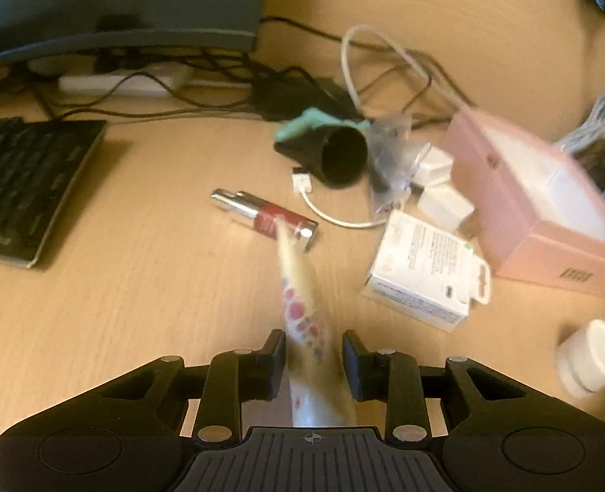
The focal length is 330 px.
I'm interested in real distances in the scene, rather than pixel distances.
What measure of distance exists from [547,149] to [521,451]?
443 mm

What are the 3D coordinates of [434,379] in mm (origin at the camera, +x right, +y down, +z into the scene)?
(40, 40, 88)

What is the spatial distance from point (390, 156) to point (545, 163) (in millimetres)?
297

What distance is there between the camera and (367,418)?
0.504 ft

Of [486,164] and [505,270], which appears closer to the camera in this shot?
[505,270]

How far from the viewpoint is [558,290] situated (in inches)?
9.82

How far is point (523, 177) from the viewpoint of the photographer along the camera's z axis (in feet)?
1.22

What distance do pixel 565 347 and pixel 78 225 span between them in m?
0.39

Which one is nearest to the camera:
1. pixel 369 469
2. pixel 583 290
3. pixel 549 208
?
pixel 369 469

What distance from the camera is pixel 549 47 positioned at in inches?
11.60

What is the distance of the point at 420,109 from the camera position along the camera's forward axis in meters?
0.40

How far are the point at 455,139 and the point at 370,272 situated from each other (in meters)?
0.23

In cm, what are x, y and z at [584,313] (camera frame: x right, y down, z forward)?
(28.3, 6.4, 23.6)

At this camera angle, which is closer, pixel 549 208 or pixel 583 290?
pixel 583 290

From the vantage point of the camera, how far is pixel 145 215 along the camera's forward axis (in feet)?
0.74

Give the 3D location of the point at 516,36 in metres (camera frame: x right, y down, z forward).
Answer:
(0.276, -0.279, 0.299)

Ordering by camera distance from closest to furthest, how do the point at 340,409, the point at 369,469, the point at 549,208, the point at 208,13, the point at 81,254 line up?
1. the point at 369,469
2. the point at 340,409
3. the point at 81,254
4. the point at 208,13
5. the point at 549,208

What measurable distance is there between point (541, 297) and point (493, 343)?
0.295ft

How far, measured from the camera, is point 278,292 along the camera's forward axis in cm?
20.3

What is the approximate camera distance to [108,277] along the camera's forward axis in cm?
18.5

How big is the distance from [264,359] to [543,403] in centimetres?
8.4

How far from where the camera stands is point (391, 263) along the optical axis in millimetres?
202

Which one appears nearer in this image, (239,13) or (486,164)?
(239,13)
